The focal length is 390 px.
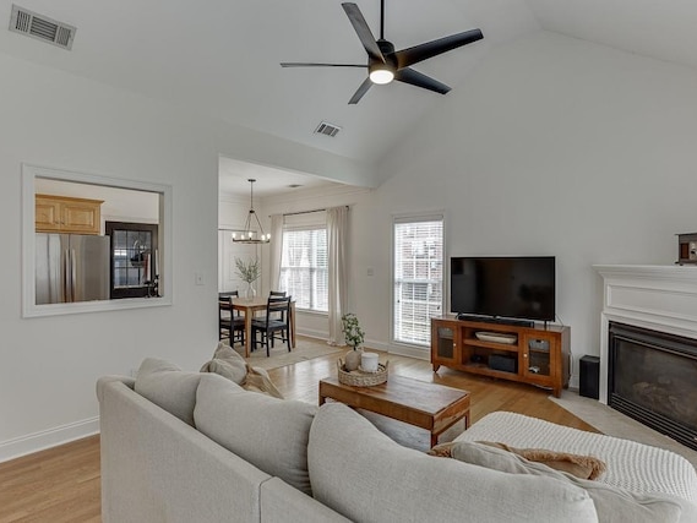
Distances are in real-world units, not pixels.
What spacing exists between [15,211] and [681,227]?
216 inches

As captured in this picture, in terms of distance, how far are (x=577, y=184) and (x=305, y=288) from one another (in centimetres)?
471

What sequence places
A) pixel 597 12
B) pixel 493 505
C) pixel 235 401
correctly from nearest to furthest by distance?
1. pixel 493 505
2. pixel 235 401
3. pixel 597 12

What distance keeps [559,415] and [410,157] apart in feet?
12.3

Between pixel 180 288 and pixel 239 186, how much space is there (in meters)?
3.55

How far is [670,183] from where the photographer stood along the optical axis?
3.57 m

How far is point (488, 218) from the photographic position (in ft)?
16.0

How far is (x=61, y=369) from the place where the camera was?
3049 mm

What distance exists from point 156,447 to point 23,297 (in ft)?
7.09

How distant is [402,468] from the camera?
2.93ft

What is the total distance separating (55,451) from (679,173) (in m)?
5.70

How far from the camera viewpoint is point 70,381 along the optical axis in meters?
3.09

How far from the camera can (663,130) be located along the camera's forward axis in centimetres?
361

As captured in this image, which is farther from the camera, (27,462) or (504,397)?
(504,397)

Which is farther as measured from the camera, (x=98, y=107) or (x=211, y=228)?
(x=211, y=228)

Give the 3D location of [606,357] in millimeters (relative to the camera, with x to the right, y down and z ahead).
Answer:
(2531, 934, 3740)

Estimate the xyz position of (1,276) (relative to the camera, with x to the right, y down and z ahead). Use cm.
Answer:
(-242, 10, 278)

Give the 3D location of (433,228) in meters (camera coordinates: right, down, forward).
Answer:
(1.20, -0.47, 5.46)

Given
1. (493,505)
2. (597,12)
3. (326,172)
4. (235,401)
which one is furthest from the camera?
(326,172)

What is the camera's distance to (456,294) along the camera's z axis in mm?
4831

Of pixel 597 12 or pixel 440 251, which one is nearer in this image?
pixel 597 12

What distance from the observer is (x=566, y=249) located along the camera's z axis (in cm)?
425

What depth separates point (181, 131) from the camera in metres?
3.68
